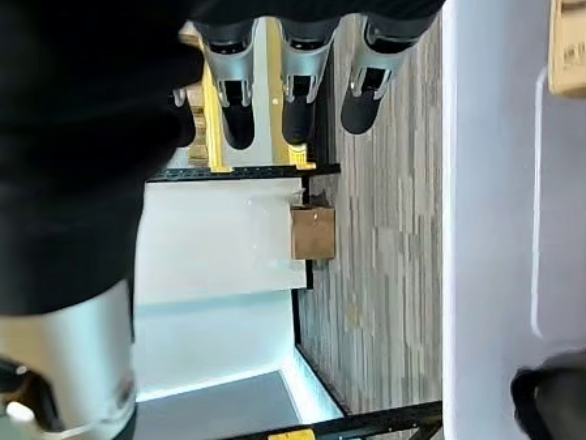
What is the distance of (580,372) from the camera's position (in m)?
0.310

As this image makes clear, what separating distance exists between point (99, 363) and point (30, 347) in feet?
0.039

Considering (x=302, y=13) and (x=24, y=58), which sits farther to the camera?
(x=302, y=13)

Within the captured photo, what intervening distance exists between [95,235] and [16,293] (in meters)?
0.014

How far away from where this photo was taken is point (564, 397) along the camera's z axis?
0.322 meters

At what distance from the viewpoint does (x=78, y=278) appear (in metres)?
0.061

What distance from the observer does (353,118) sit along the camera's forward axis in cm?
17.3

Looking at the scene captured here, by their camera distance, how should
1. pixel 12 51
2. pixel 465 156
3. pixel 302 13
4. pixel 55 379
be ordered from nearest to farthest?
pixel 12 51
pixel 55 379
pixel 302 13
pixel 465 156

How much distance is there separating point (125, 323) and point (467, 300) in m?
0.343

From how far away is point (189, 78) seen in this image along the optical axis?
6.5 centimetres

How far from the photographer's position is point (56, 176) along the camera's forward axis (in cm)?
5.2

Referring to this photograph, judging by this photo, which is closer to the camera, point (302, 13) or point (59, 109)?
point (59, 109)

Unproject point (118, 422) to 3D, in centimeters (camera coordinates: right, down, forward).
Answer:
(-3.5, 4.0, 8.1)

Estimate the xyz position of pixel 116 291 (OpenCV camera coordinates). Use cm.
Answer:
(-3.0, 1.2, 6.9)

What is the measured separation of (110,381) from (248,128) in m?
0.137

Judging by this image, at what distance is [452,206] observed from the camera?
14.08 inches

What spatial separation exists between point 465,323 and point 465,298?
0.022m

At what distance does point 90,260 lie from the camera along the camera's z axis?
61 mm

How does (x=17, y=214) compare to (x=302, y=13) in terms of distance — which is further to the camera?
(x=302, y=13)

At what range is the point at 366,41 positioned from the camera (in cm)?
13.0

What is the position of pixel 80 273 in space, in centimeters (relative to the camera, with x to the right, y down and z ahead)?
(-3.2, 0.8, 6.1)

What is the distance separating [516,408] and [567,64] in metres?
0.278

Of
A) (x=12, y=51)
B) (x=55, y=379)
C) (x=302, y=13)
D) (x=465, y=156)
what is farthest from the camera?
(x=465, y=156)
